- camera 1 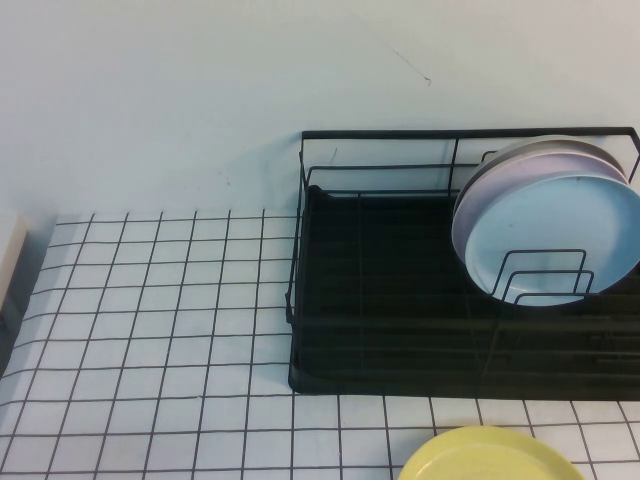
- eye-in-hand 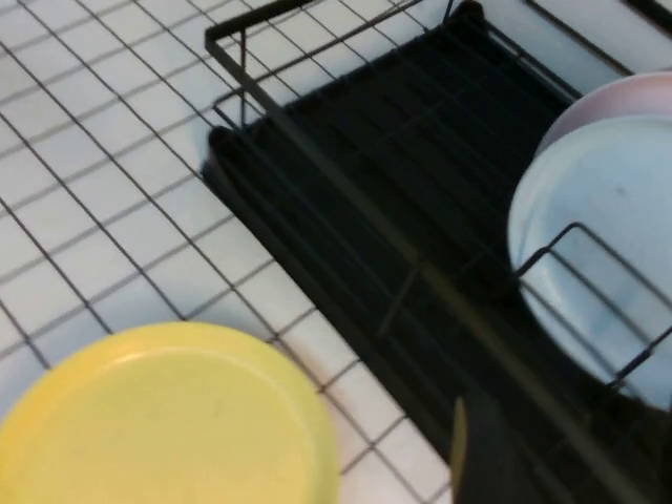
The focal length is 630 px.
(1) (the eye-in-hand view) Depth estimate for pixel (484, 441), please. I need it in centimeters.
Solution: 9.3
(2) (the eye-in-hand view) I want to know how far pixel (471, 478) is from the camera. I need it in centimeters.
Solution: 8.4
